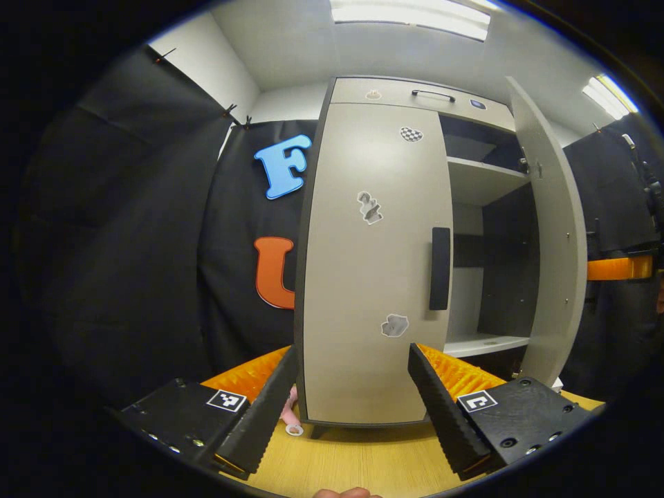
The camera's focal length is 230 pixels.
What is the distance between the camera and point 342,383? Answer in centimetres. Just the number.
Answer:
32.0
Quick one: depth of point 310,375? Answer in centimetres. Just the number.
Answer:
32.7
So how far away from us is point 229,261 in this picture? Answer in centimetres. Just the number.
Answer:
77.3
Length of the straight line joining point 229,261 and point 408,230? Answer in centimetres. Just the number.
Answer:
68.1
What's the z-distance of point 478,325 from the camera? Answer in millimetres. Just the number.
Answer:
559
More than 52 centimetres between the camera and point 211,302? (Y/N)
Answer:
Y
